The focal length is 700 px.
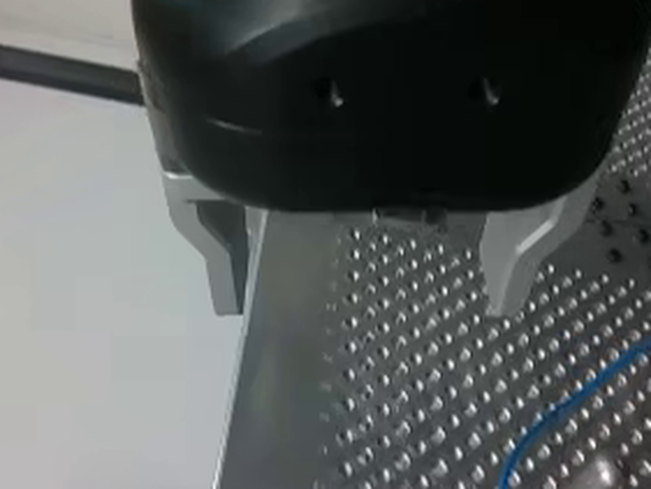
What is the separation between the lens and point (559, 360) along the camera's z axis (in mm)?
441

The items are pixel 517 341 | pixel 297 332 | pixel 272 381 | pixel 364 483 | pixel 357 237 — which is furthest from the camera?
pixel 357 237

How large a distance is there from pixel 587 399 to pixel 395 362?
118 mm

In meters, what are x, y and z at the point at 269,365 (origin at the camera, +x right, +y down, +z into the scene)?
(-0.032, 0.069, 0.397)

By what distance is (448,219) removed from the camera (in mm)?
513

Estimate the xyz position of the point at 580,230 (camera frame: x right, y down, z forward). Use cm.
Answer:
(19.3, -1.0, 53.9)

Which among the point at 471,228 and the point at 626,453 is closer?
the point at 626,453

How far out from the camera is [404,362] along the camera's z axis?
1.367ft

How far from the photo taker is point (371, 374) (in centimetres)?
40.6

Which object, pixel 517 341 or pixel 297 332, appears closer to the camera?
pixel 297 332

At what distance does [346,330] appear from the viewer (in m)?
0.43

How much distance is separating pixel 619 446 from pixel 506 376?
7.3 centimetres

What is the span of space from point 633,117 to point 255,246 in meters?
0.42

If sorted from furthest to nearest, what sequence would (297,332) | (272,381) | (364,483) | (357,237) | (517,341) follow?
(357,237), (517,341), (297,332), (272,381), (364,483)

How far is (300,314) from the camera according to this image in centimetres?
42.8

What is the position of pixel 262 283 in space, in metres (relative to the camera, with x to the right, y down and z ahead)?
(-0.039, 0.025, 0.441)

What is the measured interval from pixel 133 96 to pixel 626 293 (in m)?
0.43

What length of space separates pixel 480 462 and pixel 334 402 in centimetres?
8.5

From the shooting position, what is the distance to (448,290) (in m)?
0.47

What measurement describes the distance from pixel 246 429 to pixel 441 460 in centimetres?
10.5

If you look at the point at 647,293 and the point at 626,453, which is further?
the point at 647,293

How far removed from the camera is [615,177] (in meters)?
0.60

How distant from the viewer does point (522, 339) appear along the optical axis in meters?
0.45
